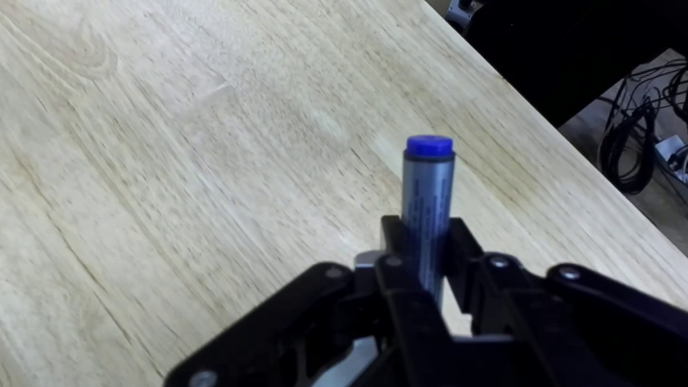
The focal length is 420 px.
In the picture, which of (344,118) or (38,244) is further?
(344,118)

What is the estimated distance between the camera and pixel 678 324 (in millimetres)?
97

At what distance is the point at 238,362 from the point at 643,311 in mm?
97

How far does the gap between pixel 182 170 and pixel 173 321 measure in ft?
0.330

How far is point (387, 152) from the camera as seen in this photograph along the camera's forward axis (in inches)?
12.53

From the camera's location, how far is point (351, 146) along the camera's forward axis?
0.316 metres

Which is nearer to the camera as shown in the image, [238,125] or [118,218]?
[118,218]

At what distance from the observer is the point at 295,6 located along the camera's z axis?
0.352 metres

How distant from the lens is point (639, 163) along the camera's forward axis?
3.919ft

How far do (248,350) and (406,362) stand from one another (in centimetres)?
3.4

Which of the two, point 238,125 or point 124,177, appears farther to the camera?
point 238,125

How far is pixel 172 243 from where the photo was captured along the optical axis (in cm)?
27.4

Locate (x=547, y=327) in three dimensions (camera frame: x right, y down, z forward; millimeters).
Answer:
(44, 29, 91)

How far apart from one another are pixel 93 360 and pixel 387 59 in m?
0.295

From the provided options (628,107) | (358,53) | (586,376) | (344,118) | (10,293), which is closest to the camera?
(586,376)

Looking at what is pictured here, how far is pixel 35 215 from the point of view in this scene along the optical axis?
26.8cm

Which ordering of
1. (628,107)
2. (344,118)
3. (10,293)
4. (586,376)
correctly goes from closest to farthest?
(586,376)
(10,293)
(344,118)
(628,107)

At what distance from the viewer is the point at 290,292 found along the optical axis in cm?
11.1

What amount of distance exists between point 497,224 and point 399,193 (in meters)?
0.077

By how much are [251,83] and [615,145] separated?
1148 millimetres

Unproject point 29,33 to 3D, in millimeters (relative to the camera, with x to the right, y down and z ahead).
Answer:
(-228, -116, 309)

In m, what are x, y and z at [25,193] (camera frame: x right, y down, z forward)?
(-0.203, 0.000, 0.271)

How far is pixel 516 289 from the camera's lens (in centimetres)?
10.8
